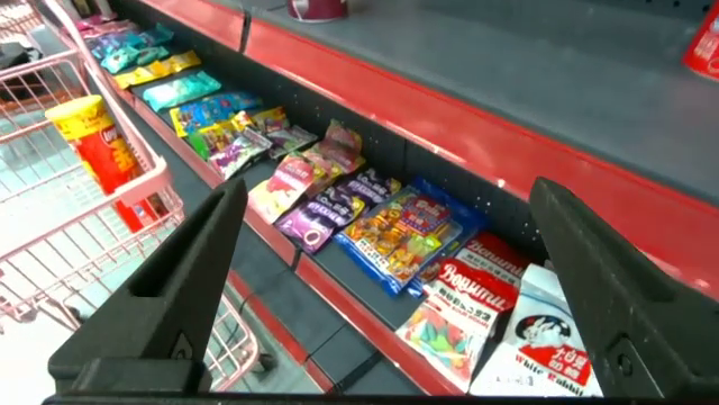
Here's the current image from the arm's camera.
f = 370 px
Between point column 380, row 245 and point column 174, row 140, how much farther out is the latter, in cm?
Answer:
~33.5 cm
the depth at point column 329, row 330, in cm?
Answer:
~100.9 cm
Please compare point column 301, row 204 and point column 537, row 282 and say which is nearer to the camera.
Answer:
point column 537, row 282
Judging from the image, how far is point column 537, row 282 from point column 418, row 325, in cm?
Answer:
~18.9 cm
